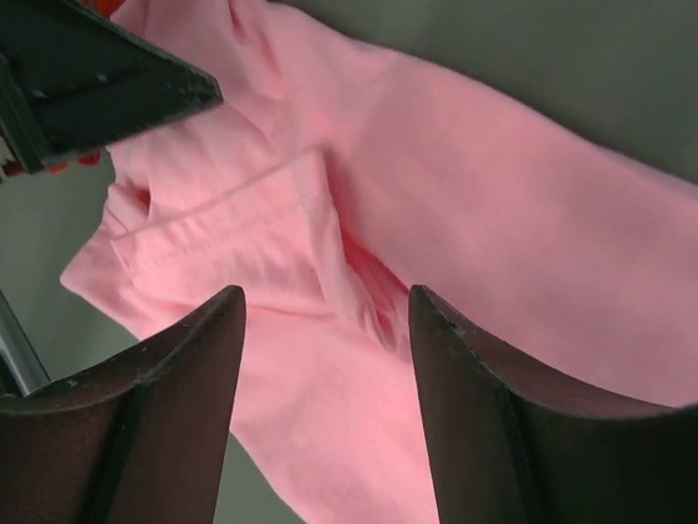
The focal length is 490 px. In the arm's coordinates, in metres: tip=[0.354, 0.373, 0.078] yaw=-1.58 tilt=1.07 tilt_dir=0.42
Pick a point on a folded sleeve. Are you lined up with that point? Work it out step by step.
Folded sleeve: at (253, 227)
Going straight down, the gripper lands at: (412, 286)
Offset right in the image ≈ -0.080 m
Offset up in the image ≈ 0.025 m
Image right, in the arm's axes = (cos(yaw), sin(yaw)) = (cos(-1.58), sin(-1.58)) = (-0.009, -1.000)
Image up, in the arm's axes = (-sin(yaw), cos(yaw)) = (1.000, -0.009)
Move = offset right × image right + offset up × image up = -0.080 × (-0.009, -1.000) + 0.025 × (1.000, -0.009) = (0.026, 0.080) m
Goal = tip + move = (0.354, 0.373) + (0.026, 0.080) = (0.380, 0.453) m
Length of the move = √(0.026² + 0.080²) = 0.084 m
Lined up (within 0.02 m)? 0.084 ≥ 0.02, so no
